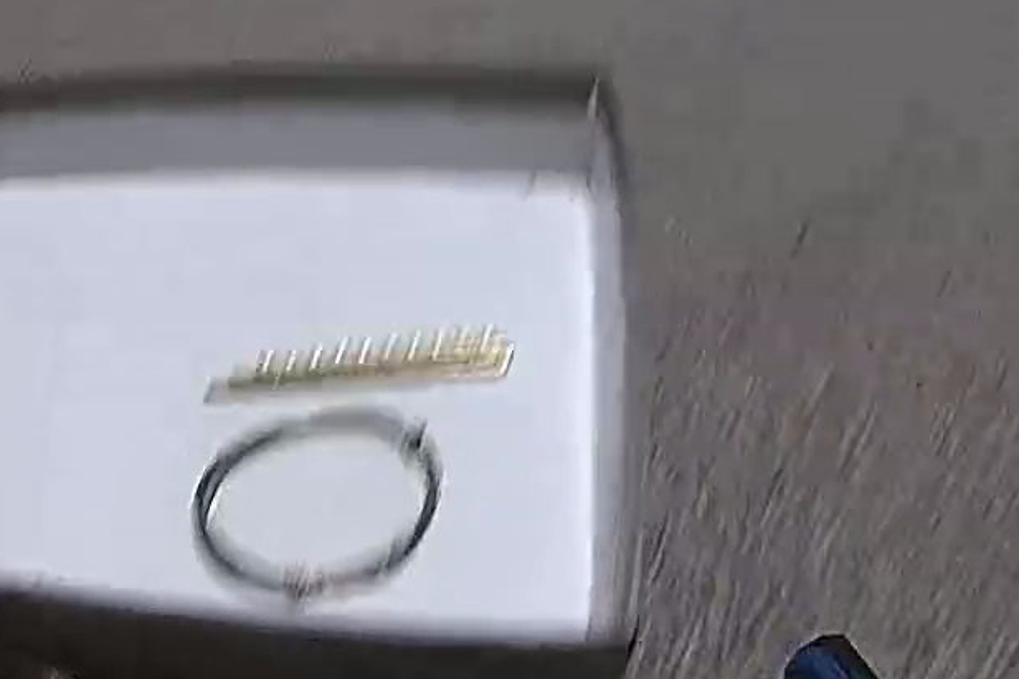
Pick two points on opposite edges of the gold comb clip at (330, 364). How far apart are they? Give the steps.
True size ~ 6.6 cm
Edges: (228, 373), (513, 350)
Size in the image = sqrt((513 - 228)**2 + (373 - 350)**2) = 286 px
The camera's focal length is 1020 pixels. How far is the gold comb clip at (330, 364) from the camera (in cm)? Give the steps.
Distance from the camera = focal length * true size / size in the image = 1020 * 6.6 / 286 = 23.5 cm
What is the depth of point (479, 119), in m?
0.285
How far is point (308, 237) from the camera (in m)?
0.279
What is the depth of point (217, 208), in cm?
29.5
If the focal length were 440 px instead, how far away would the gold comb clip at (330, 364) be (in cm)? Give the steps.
Distance from the camera = focal length * true size / size in the image = 440 * 6.6 / 286 = 10.2 cm
